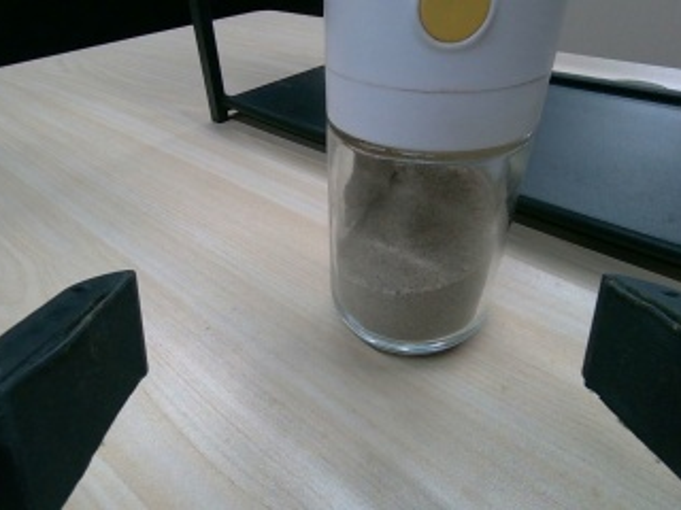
Query: Work out how far the spot at [645, 139] is from the point at [454, 253]. [centimeters]
Result: Approximately 24.0 cm
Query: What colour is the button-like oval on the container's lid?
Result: The oval on the lid is yellow.
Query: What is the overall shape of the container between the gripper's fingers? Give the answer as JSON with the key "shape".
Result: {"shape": "cylindrical"}
Query: How far does the pale wooden worktop at [135, 202] lie from the point of view of this shot (centimeters)?
Result: Approximately 28.2 cm
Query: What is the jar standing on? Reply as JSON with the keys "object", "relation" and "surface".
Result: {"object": "jar", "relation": "on", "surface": "table"}
Query: Check if the spot at [645, 139] is closer to camera than the point at [309, 292]. Yes or no?
Result: No
